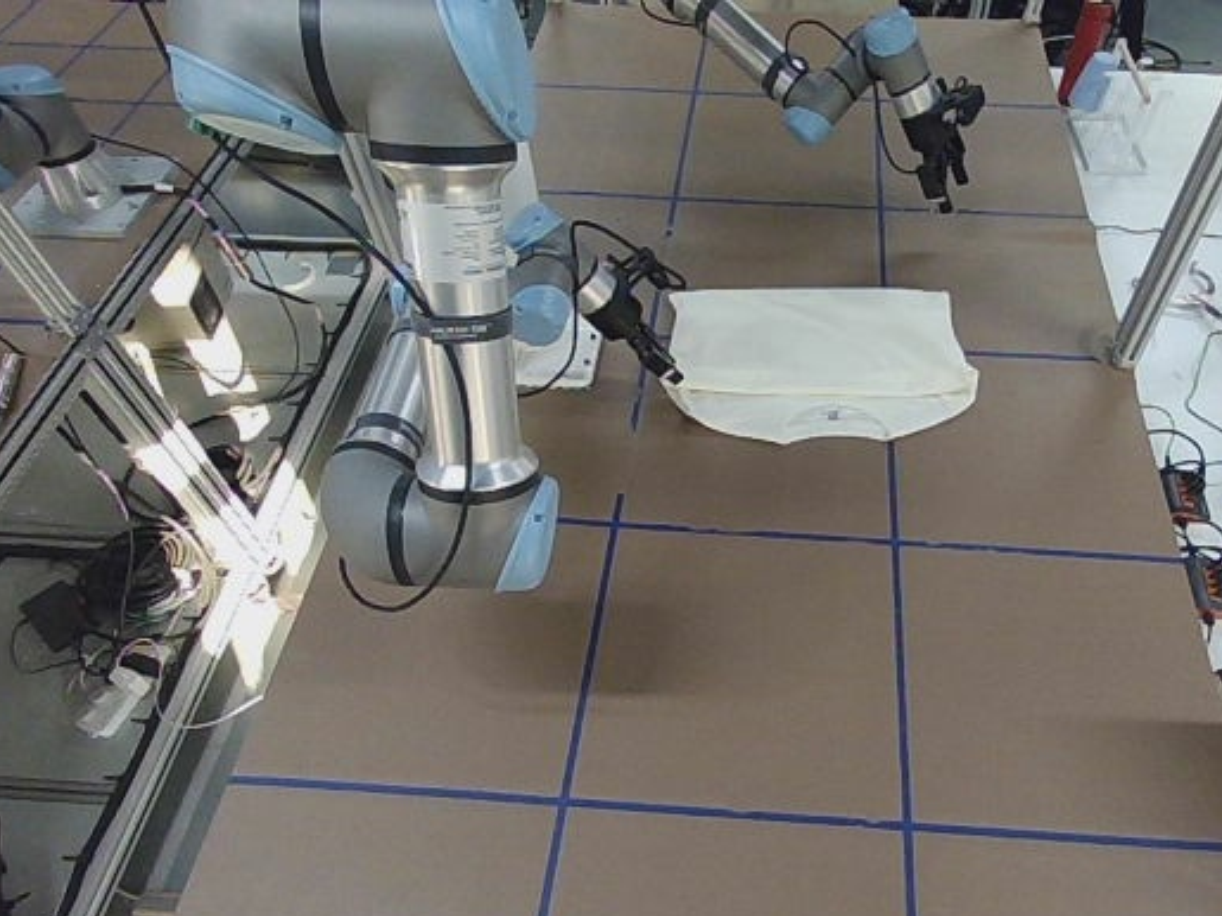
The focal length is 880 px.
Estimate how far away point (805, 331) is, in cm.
147.4
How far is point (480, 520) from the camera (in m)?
0.822
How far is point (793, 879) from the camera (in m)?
0.973
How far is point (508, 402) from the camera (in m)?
0.809
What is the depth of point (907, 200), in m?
1.710
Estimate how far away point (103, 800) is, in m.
1.755
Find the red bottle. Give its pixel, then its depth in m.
(1087, 36), 1.978 m
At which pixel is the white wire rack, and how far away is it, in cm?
(1109, 136), 200.9 cm
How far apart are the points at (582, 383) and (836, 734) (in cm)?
70.1
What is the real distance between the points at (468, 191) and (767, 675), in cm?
65.9
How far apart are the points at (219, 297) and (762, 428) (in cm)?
201.9
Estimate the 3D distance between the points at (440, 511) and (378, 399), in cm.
21.7
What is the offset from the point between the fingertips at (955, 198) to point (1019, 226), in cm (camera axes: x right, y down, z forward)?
14.5, 1.6, 9.3
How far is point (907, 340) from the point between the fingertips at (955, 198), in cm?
32.1
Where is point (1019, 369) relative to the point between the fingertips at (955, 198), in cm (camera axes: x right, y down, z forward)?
7.5, 33.0, -12.0
